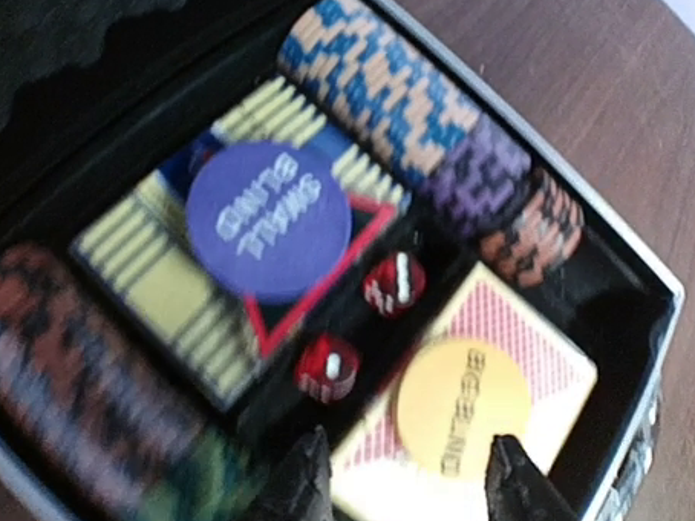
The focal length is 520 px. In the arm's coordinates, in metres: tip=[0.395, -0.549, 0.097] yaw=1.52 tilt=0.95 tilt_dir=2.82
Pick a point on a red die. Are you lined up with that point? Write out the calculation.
Red die: pixel (326, 366)
Spot straight below the gripper: (346, 451)
Gap right in the picture ≈ -0.006 m
Gap up in the picture ≈ 0.026 m
Picture right, in the arm's axes = (cos(yaw), sin(yaw)) = (cos(1.52), sin(1.52)) = (0.051, 0.999)
Picture up, in the arm's axes = (-sin(yaw), cos(yaw)) = (-0.999, 0.051)
Move = gap right × picture right + gap up × picture up = -0.006 × (0.051, 0.999) + 0.026 × (-0.999, 0.051) = (-0.026, -0.005) m
New position = tip + move = (0.395, -0.549) + (-0.026, -0.005) = (0.369, -0.554) m
Length of the move = √((-0.026)² + (-0.005)²) = 0.026 m
Lined up (within 0.02 m)? 0.026 ≥ 0.02, so no
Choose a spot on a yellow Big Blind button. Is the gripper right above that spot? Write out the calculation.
Yellow Big Blind button: pixel (463, 394)
Spot straight below the gripper: (346, 451)
Gap right in the picture ≈ 0.035 m
Gap up in the picture ≈ 0.018 m
Picture right, in the arm's axes = (cos(yaw), sin(yaw)) = (cos(1.52), sin(1.52)) = (0.051, 0.999)
Picture up, in the arm's axes = (-sin(yaw), cos(yaw)) = (-0.999, 0.051)
Move = gap right × picture right + gap up × picture up = 0.035 × (0.051, 0.999) + 0.018 × (-0.999, 0.051) = (-0.016, 0.036) m
New position = tip + move = (0.395, -0.549) + (-0.016, 0.036) = (0.379, -0.513) m
Length of the move = √((-0.016)² + 0.036²) = 0.039 m
Lined up (within 0.02 m)? 0.039 ≥ 0.02, so no
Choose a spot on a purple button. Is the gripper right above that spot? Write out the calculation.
Purple button: pixel (270, 218)
Spot straight below the gripper: (346, 451)
Gap right in the picture ≈ -0.029 m
Gap up in the picture ≈ 0.062 m
Picture right, in the arm's axes = (cos(yaw), sin(yaw)) = (cos(1.52), sin(1.52)) = (0.051, 0.999)
Picture up, in the arm's axes = (-sin(yaw), cos(yaw)) = (-0.999, 0.051)
Move = gap right × picture right + gap up × picture up = -0.029 × (0.051, 0.999) + 0.062 × (-0.999, 0.051) = (-0.063, -0.026) m
New position = tip + move = (0.395, -0.549) + (-0.063, -0.026) = (0.332, -0.575) m
Length of the move = √((-0.063)² + (-0.026)²) = 0.068 m
Lined up (within 0.02 m)? 0.068 ≥ 0.02, so no
